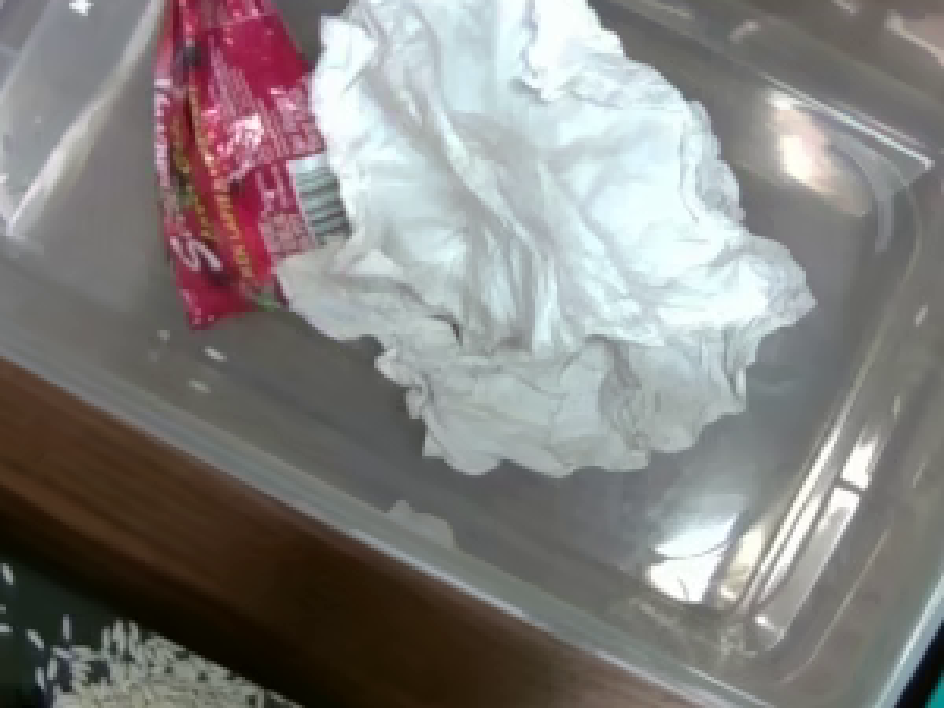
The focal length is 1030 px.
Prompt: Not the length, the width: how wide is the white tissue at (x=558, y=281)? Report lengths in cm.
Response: Somewhere near 11.4 cm.

